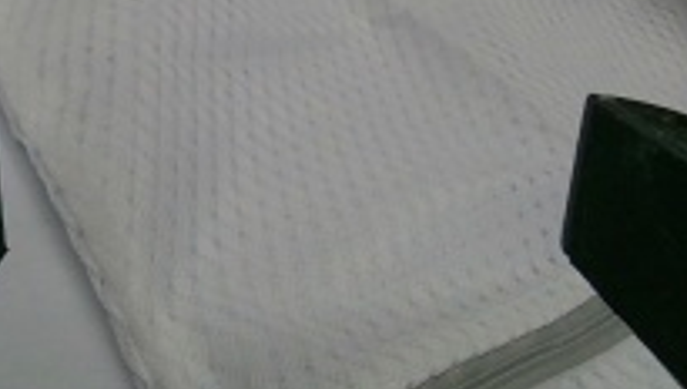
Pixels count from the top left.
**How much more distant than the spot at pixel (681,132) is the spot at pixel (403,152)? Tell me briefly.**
by 13.4 centimeters

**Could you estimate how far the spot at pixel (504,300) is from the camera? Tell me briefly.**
20.3 centimeters or so.

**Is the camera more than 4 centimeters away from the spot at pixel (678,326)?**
yes

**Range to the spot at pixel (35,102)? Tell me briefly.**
Somewhere near 19.6 centimeters.

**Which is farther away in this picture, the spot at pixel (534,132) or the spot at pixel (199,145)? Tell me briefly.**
I'd go with the spot at pixel (534,132).

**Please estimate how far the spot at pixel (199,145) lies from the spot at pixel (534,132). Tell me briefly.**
That's roughly 11.3 centimeters.

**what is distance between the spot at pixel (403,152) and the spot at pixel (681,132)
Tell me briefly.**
About 13.6 centimeters apart.

